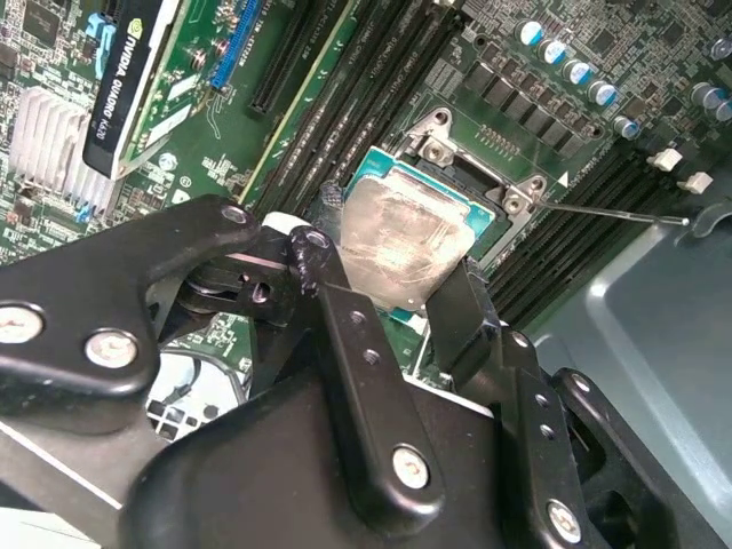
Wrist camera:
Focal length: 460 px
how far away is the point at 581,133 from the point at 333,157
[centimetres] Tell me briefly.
A string stretched from the point at 333,157 to the point at 581,133 would measure 10.9 cm.
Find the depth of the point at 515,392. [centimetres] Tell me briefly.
Relative to the camera, the point at 515,392 sits at a depth of 9.5 cm.
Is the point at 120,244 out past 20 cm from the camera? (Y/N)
N.
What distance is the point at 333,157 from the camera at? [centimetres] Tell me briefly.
Measured from the camera, the point at 333,157 is 20.3 cm away.
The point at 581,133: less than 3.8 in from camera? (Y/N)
N.
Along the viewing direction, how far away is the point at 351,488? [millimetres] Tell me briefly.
Looking through the camera, the point at 351,488 is about 61 mm away.
